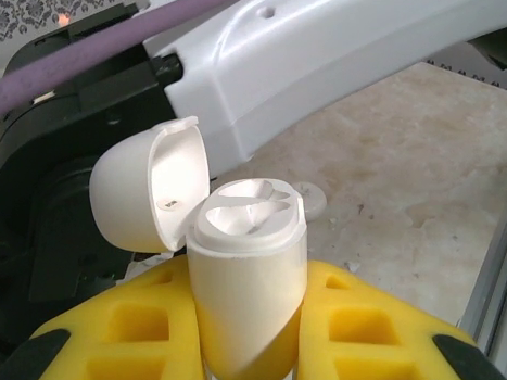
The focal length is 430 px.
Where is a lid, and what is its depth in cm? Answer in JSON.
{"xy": [150, 180], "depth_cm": 6.8}
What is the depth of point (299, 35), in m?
0.145
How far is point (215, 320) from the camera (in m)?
0.070
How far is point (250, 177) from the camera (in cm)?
50.4
